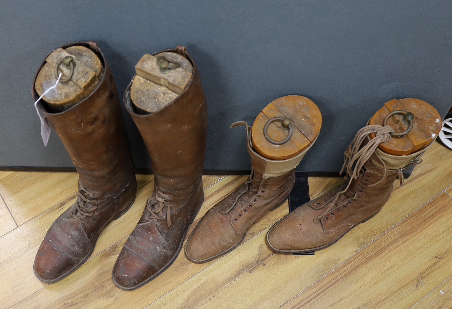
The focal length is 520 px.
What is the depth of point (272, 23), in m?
0.792
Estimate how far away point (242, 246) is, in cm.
99.0
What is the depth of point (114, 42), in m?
0.829
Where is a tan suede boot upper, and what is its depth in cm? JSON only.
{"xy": [345, 197], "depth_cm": 96.6}
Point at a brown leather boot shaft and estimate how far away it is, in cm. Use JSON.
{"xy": [170, 182], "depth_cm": 90.8}
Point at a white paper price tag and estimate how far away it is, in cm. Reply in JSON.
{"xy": [44, 120], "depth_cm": 82.0}
